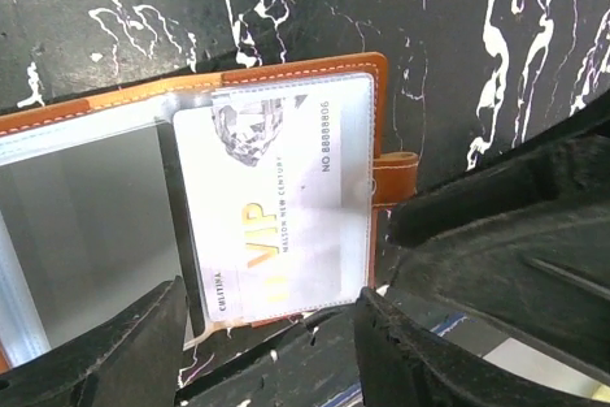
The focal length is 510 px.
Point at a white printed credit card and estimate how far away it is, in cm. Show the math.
Pixel: (275, 157)
Edge pixels: (190, 212), (370, 189)
Span in the image = sqrt((370 - 190)^2 + (212 - 189)^2) = 181 px
Physical span ≈ 6.1 cm
Distance = focal length * physical span / span in the image = 510 * 6.1 / 181 = 17.2 cm
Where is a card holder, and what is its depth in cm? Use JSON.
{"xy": [33, 221], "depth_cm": 14.2}
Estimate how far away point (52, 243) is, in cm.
14.8
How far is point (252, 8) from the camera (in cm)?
16.9
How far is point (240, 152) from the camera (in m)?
0.161
